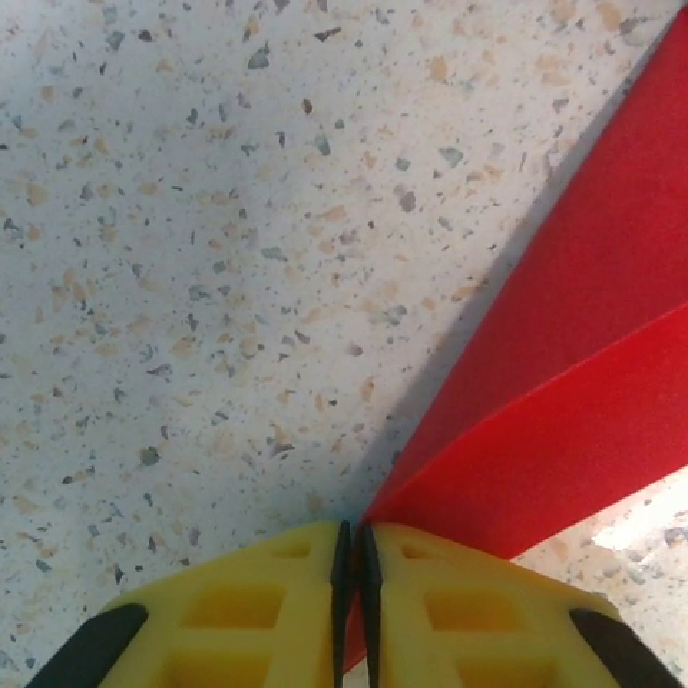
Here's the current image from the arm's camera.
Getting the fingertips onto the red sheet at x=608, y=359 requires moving 3.4 cm right, 3.6 cm up and 0.0 cm back.
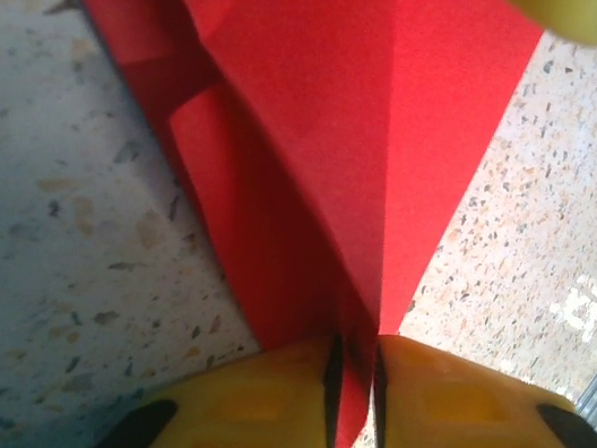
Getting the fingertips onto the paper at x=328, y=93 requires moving 0.5 cm left, 5.6 cm up and 0.1 cm forward.
